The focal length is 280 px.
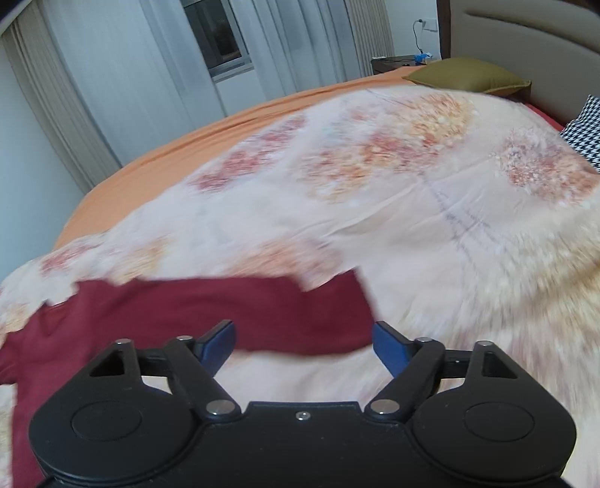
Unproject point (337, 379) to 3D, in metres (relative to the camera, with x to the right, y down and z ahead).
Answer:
(0.031, 0.109, 0.236)

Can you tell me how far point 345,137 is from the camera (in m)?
0.381

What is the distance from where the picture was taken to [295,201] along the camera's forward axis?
37.8 cm

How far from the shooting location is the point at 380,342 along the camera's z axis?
11.9 cm

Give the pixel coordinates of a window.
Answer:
(218, 41)

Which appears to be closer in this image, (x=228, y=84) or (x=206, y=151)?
(x=206, y=151)

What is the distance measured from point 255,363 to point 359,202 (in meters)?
0.223

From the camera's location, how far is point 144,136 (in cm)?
202.9

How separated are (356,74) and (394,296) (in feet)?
7.877

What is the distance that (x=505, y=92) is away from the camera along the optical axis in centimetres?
69.4

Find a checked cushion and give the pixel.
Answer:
(585,128)

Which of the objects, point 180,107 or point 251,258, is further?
point 180,107

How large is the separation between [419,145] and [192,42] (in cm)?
223.5

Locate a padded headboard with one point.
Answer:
(525, 56)

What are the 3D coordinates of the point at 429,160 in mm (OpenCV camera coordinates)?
(159, -124, 312)

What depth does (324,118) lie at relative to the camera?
416 millimetres

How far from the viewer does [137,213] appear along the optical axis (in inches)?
22.15

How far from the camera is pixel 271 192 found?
0.405 m

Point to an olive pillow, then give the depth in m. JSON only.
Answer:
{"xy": [469, 75], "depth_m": 0.696}

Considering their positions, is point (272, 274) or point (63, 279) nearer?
point (272, 274)

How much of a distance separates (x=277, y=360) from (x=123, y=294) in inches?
11.53
